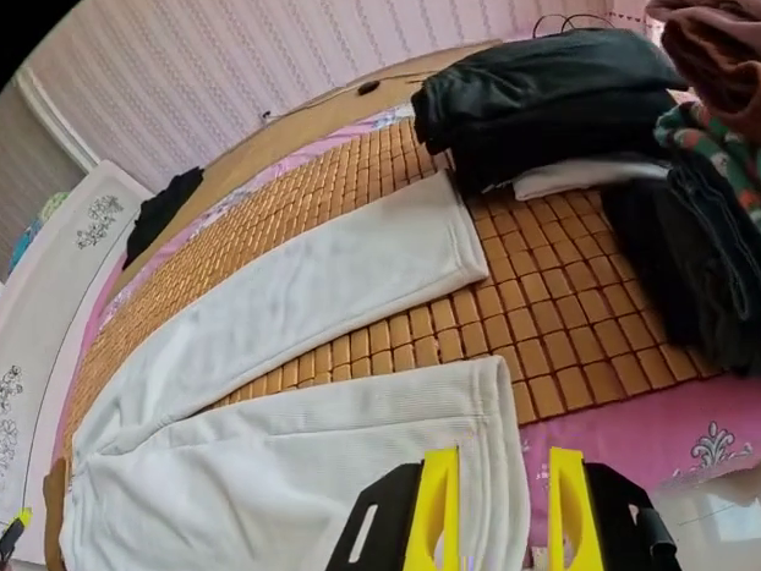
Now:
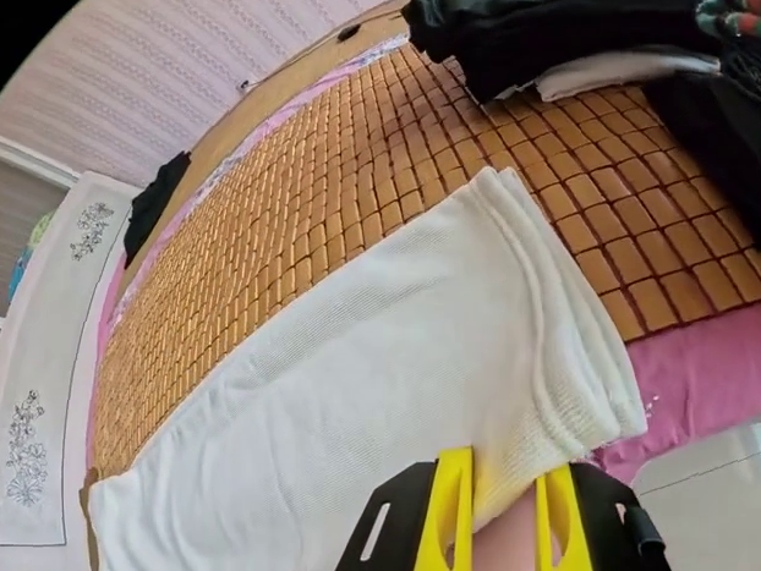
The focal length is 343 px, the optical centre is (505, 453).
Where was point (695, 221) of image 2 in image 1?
[621, 319]
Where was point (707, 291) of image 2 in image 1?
[621, 379]
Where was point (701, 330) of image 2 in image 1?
[612, 411]
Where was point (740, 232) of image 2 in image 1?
[658, 329]
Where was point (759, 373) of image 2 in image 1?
[663, 447]
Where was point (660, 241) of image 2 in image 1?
[588, 335]
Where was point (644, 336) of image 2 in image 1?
[563, 414]
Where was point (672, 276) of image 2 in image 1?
[593, 365]
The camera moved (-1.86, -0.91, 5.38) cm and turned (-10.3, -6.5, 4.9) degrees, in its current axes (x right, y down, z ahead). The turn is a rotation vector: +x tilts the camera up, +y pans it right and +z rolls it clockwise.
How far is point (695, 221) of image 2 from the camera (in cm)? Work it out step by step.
In image 1: (621, 319)
Lens distortion: too large to triangulate
Depth ~ 20.6 cm
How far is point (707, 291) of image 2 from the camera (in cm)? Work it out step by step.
In image 1: (621, 379)
Lens distortion: too large to triangulate
Depth ~ 20.2 cm
